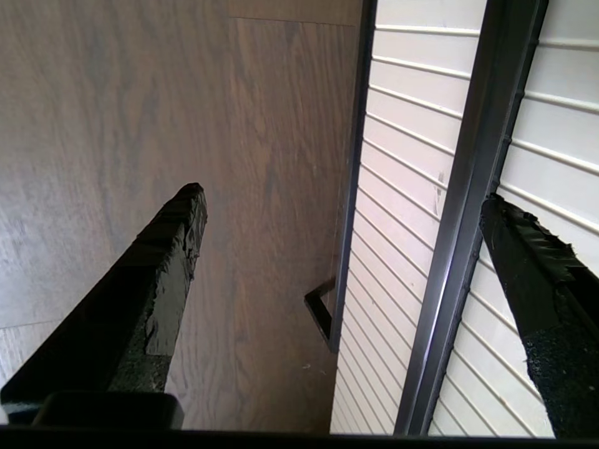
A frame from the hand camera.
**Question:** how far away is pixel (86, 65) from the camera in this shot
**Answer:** 360 mm

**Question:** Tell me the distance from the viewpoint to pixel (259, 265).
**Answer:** 504 mm

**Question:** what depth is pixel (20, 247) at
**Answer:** 399 mm

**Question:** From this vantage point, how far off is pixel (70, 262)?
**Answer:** 425 mm

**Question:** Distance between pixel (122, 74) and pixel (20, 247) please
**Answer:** 198 mm

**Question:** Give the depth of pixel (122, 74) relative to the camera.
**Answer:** 371 mm

